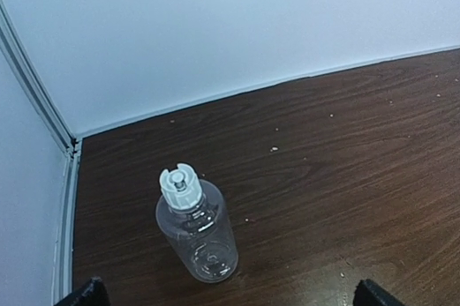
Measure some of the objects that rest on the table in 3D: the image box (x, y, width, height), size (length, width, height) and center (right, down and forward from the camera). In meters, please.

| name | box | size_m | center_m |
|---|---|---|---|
| clear plastic bottle | [156, 163, 82, 120] | [0.063, 0.047, 0.184] | [-0.027, 0.089, 0.301] |

